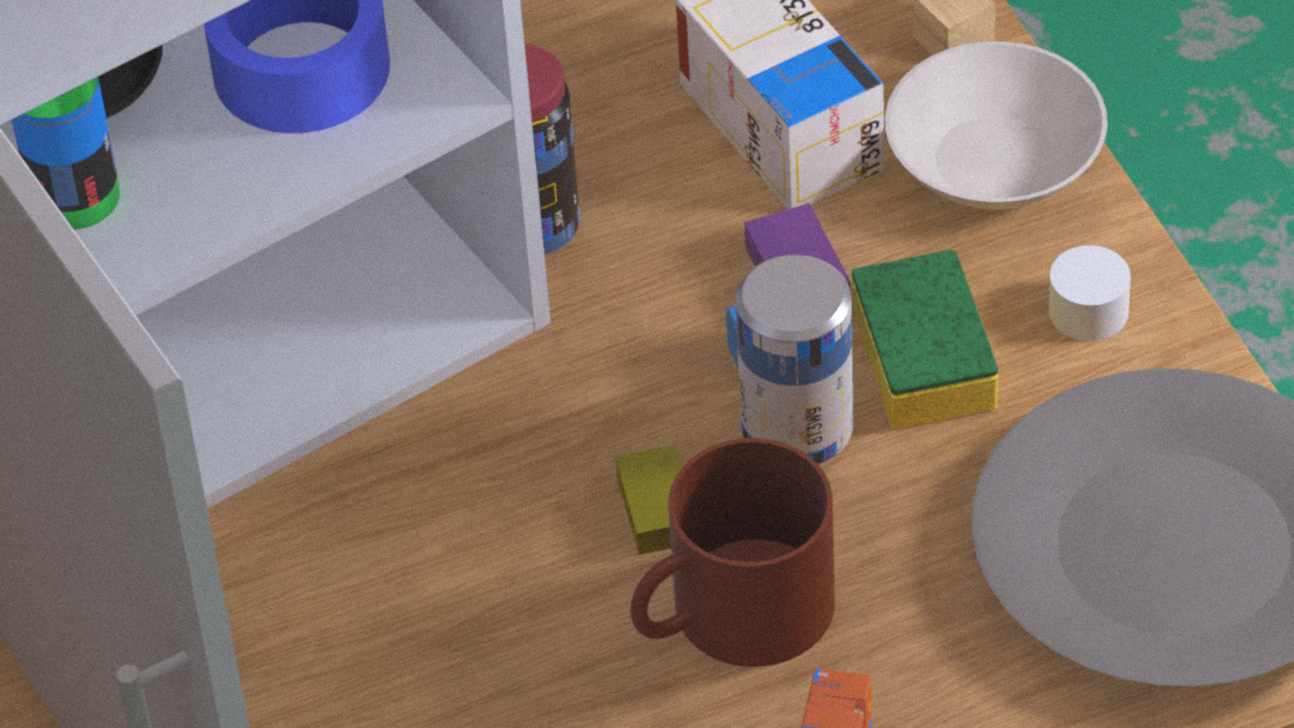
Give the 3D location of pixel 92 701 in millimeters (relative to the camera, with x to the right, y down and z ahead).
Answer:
(-297, 181, 2380)

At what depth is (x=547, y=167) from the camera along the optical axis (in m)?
2.67

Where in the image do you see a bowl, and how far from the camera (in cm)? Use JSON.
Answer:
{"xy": [995, 124], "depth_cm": 277.8}

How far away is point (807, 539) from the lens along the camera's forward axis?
8.365 feet

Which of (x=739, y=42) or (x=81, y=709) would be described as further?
(x=739, y=42)

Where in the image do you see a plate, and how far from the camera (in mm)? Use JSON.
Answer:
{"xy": [1148, 526], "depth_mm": 2565}

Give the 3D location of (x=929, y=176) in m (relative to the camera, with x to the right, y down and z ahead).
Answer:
(0.174, -0.115, 2.740)

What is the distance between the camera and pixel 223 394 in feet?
8.70

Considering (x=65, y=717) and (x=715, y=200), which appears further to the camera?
(x=715, y=200)

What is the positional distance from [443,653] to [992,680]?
31.2 cm

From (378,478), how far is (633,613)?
0.22 meters

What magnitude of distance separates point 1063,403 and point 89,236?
57.7 centimetres

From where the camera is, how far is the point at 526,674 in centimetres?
252.0

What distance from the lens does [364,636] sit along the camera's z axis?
254.4 centimetres

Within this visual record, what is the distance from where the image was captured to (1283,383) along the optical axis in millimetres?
3806

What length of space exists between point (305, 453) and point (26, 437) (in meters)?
0.43

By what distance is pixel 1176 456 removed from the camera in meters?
2.60

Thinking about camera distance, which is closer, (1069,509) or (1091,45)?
(1069,509)

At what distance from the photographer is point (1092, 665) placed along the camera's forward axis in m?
2.48
